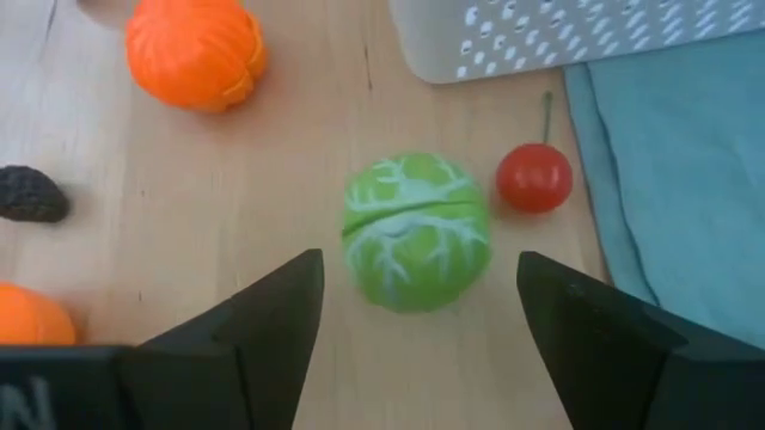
**Scanning the image column by column from right to left, which do you reach first, the cherry at column 534, row 179 or the cabbage at column 416, row 229?**
the cherry

**Would moving the cabbage at column 416, row 229 leftward in the camera view bring it horizontally closer to the cherry at column 534, row 179?**
no

